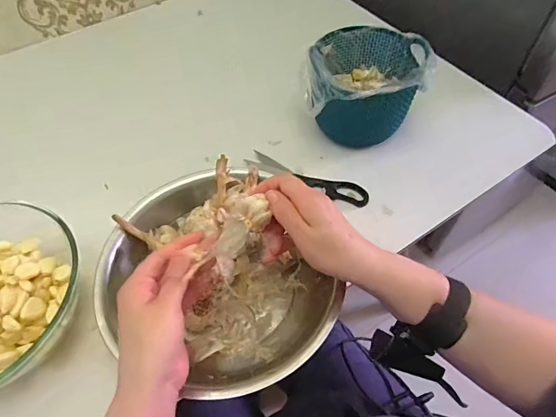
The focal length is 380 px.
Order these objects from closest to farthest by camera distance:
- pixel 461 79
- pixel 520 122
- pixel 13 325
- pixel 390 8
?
pixel 13 325 < pixel 520 122 < pixel 461 79 < pixel 390 8

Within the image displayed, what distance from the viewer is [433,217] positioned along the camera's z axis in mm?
859

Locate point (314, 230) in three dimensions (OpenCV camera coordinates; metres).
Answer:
(0.034, 0.021, 0.361)

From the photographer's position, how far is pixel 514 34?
72.1 cm

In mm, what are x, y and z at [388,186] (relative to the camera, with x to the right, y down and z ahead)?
(268, -54, 930)

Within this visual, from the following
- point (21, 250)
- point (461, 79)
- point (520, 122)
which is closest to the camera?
point (21, 250)

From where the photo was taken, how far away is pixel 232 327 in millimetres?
433

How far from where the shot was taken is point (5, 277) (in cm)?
43.1

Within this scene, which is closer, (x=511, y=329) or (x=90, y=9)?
(x=511, y=329)

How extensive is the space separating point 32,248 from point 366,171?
0.734m

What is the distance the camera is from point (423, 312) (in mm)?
353

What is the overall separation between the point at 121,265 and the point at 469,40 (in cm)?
82.2

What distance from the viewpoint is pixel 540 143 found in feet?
1.980

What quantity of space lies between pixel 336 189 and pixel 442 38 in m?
0.570

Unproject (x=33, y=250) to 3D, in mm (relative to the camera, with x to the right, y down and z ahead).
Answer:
(-295, 51, 463)

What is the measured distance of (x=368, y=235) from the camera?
550 mm

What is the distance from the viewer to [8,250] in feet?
1.530

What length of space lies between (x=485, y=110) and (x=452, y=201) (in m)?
0.208

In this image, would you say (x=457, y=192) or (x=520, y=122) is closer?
(x=520, y=122)

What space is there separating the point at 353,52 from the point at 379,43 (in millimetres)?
42

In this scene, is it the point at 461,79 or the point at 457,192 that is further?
the point at 457,192

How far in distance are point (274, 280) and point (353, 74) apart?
380 millimetres

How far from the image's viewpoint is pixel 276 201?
381 mm
